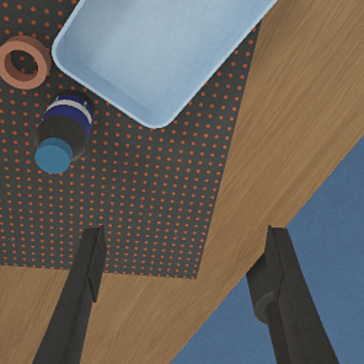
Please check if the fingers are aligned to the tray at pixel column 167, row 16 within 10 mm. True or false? false
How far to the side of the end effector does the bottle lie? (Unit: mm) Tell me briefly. Roughly 111 mm to the left.
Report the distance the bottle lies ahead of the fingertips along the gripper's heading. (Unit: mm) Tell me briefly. The bottle: 234 mm.
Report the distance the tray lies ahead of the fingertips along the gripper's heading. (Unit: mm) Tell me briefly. About 317 mm.
